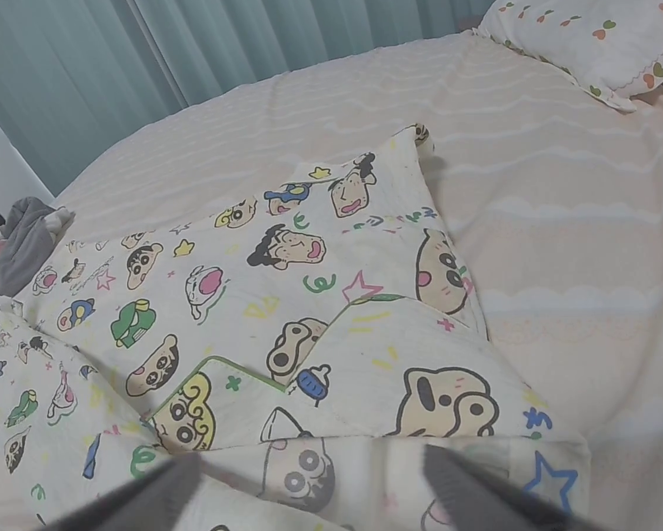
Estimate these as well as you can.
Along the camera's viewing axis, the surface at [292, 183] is 30.0 cm out.
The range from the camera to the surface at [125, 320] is 22.9 cm.
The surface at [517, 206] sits 20.1 cm from the camera.
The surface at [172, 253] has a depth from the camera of 27.4 cm.
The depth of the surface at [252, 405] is 14.0 cm.
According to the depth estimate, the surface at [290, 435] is 12.4 cm from the camera.
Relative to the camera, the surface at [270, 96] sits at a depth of 72.3 cm.
